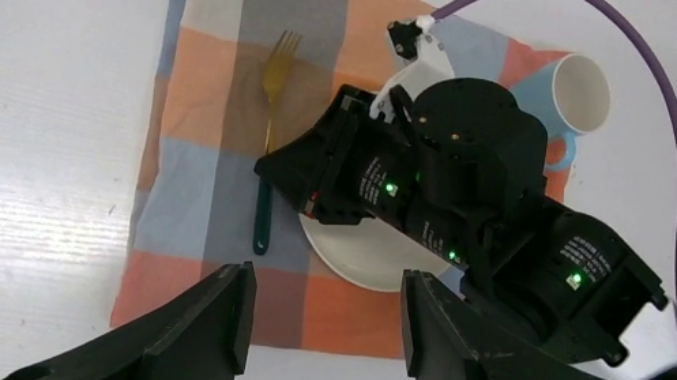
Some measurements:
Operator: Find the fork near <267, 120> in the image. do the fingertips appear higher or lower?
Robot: Lower
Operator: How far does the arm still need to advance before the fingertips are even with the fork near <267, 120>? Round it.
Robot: Roughly 31 centimetres
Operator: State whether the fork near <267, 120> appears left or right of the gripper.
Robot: Left
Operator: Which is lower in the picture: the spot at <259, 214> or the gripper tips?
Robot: The gripper tips
